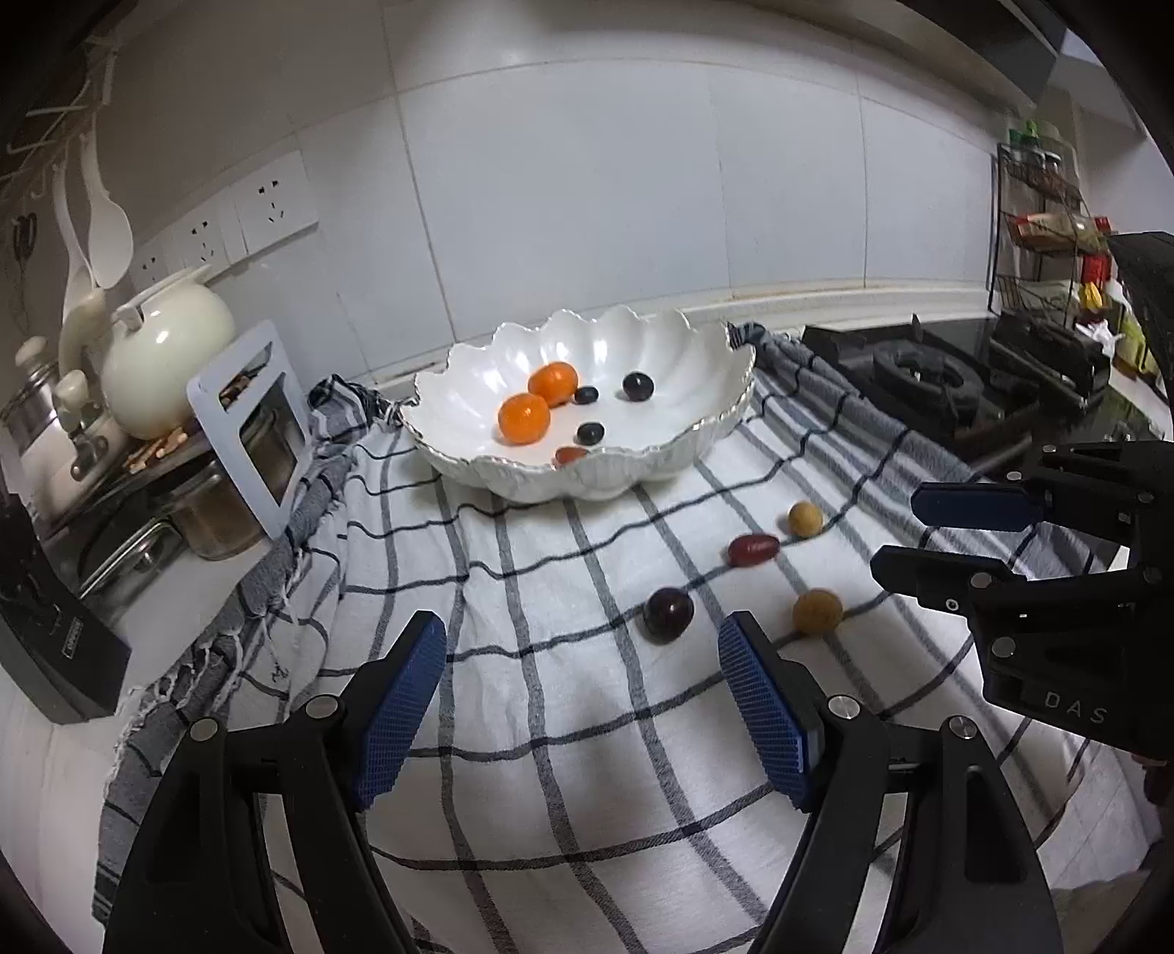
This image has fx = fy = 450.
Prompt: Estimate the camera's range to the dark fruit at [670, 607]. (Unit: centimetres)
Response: 21.8

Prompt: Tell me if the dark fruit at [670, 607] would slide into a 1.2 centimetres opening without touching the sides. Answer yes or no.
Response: no

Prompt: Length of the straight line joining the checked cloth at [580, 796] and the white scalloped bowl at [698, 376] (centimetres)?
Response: 34.7

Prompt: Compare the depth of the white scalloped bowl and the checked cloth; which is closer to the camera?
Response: checked cloth

